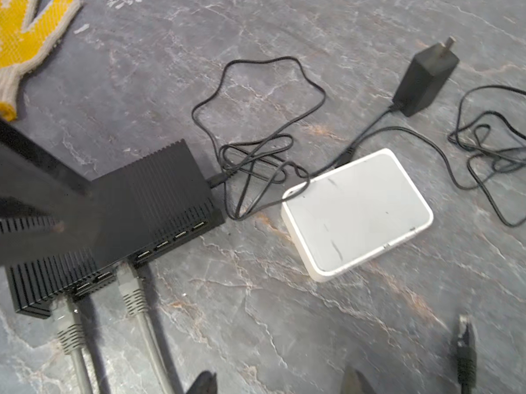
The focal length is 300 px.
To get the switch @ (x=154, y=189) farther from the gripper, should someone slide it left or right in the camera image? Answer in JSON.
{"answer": "left"}
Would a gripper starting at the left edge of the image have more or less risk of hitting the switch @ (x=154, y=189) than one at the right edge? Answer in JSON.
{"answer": "more"}
